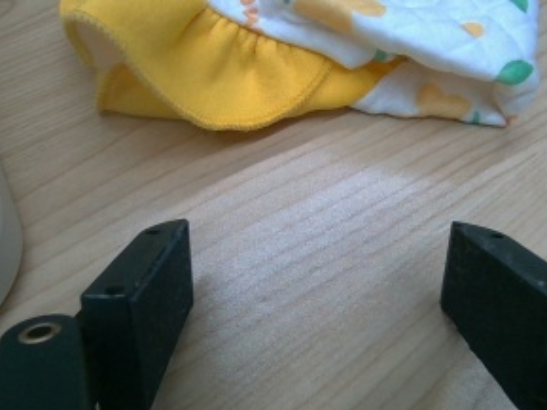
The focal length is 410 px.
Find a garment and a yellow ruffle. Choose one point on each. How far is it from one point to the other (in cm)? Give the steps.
Garment: at (224, 63), depth ≈ 12.0 cm
Yellow ruffle: at (184, 65), depth ≈ 11.3 cm
Difference in the image plane ≈ 1.1 cm
Depth difference = 12.0 − 11.3 = 0.7 cm
Total distance = √(difference in the image plane² + depth difference²) = √(1.1² + 0.7²) = 1.3 cm
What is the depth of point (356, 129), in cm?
13.5
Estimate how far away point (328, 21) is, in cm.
11.7
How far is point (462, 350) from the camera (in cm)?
10.1
